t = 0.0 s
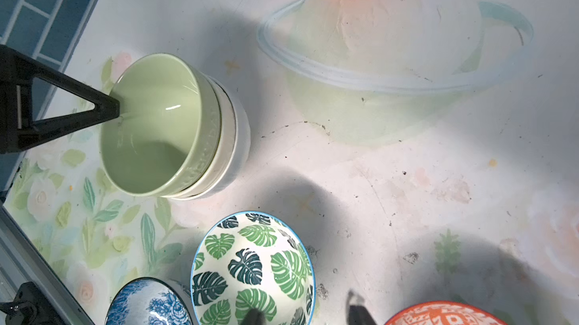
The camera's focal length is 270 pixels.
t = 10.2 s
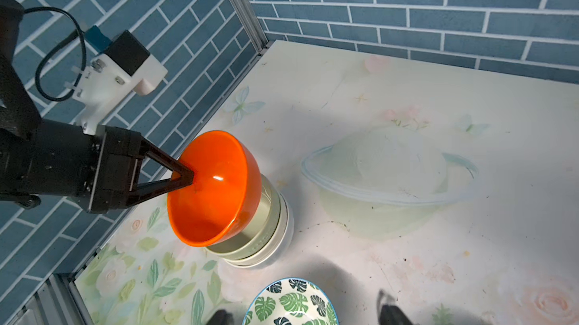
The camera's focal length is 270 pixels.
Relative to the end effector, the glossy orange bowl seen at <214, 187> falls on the left.
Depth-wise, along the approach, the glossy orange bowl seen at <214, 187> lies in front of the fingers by 21.1 centimeters.
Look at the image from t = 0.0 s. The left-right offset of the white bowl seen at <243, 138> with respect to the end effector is 5.4 centimeters to the left.
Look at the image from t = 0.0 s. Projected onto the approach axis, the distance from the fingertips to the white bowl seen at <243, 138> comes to 17.5 centimeters.
